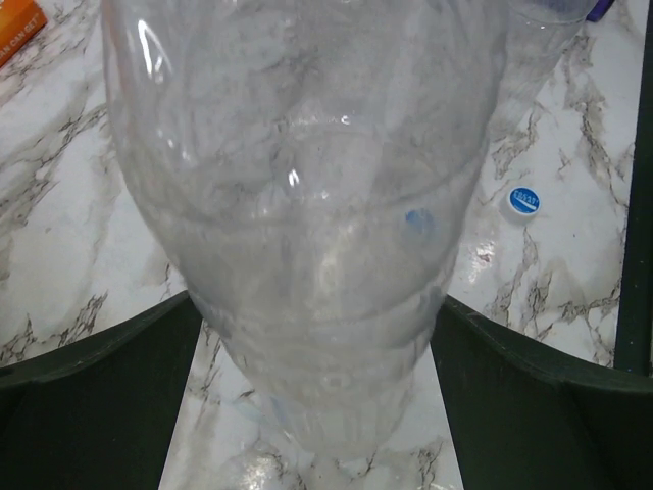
Please tell me the depth of the marble at (83, 264) as seen from the camera. Use inches. Return JSON.
Answer: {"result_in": 12.5}
Horizontally speaking, is the marble at (83, 264) right of the tool tip? Return JSON.
Answer: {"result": false}
